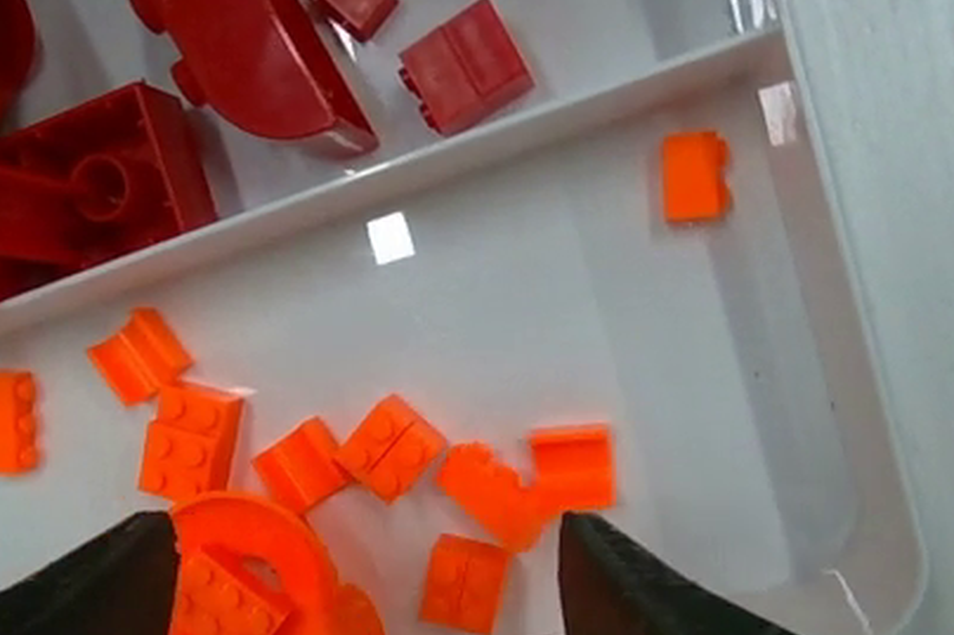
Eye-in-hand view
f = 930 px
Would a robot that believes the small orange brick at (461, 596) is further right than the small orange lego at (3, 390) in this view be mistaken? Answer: no
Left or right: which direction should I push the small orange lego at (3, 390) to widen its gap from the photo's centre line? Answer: left
